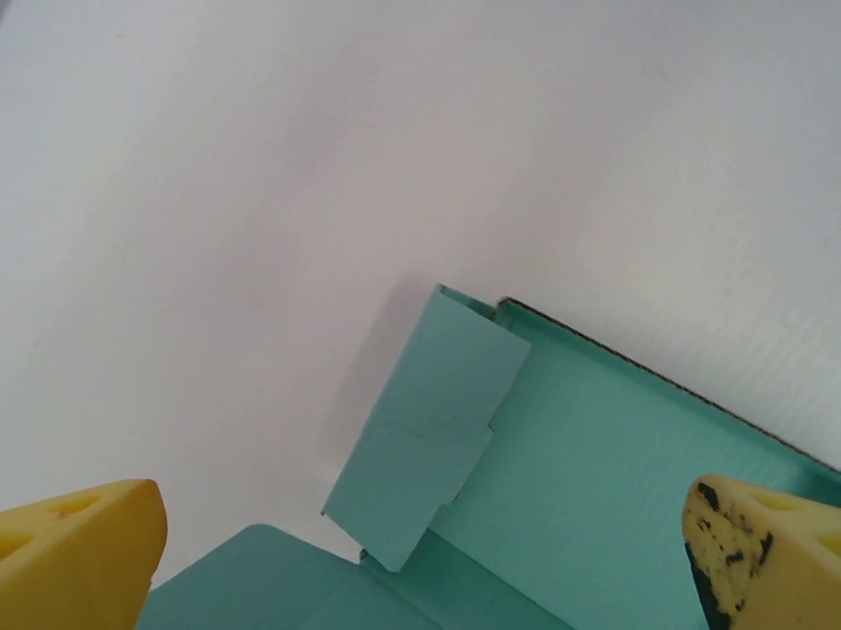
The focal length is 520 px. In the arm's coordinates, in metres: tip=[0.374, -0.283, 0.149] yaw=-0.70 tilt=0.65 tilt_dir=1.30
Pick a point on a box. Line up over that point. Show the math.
Box: at (605, 460)
Going straight down, the gripper lands at: (519, 435)
Offset right in the picture ≈ 0.033 m
Offset up in the picture ≈ -0.009 m
Picture right, in the arm's axes = (cos(yaw), sin(yaw)) = (cos(-0.70), sin(-0.70)) = (0.765, -0.644)
Picture up, in the arm's axes = (-sin(yaw), cos(yaw)) = (0.644, 0.765)
Move = offset right · picture right + offset up · picture up = 0.033 · (0.765, -0.644) + (-0.009) · (0.644, 0.765) = (0.019, -0.028) m
Goal = tip + move = (0.374, -0.283) + (0.019, -0.028) = (0.393, -0.311) m
Length of the move = √(0.019² + (-0.028)²) = 0.034 m
Lined up before the move (within 0.02 m)? 0.034 ≥ 0.02, so no
